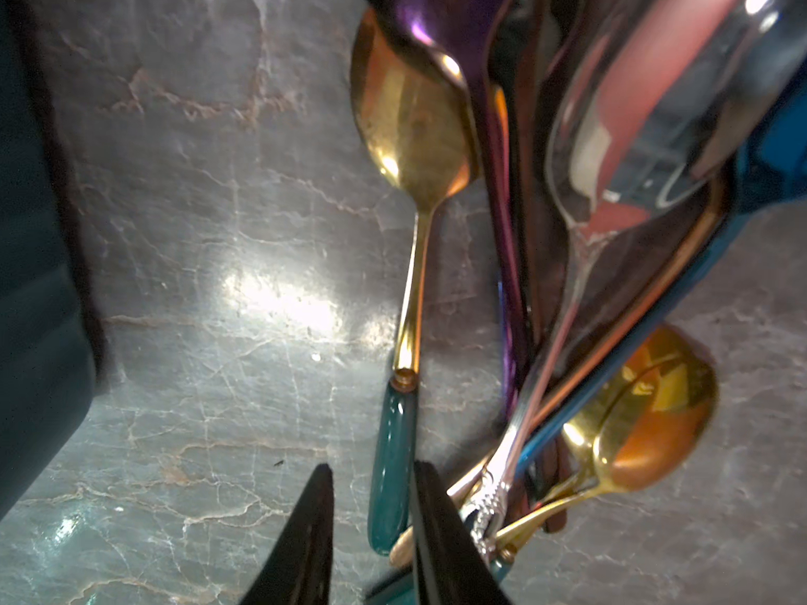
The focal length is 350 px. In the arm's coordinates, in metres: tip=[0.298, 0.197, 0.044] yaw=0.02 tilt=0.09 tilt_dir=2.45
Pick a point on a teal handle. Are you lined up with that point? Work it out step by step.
Teal handle: at (393, 465)
Going straight down, the gripper lands at: (379, 412)
Offset right in the image ≈ 0.006 m
Offset up in the image ≈ -0.020 m
Image right, in the arm's axes = (cos(yaw), sin(yaw)) = (cos(0.02), sin(0.02)) = (1.000, 0.020)
Image up, in the arm's axes = (-sin(yaw), cos(yaw)) = (-0.020, 1.000)
Move = offset right × image right + offset up × image up = 0.006 × (1.000, 0.020) + (-0.020) × (-0.020, 1.000) = (0.006, -0.020) m
New position = tip + move = (0.298, 0.197) + (0.006, -0.020) = (0.304, 0.177) m
Distance to move = √(0.006² + (-0.020)²) = 0.021 m
Lined up (within 0.02 m)? 0.021 ≥ 0.02, so no
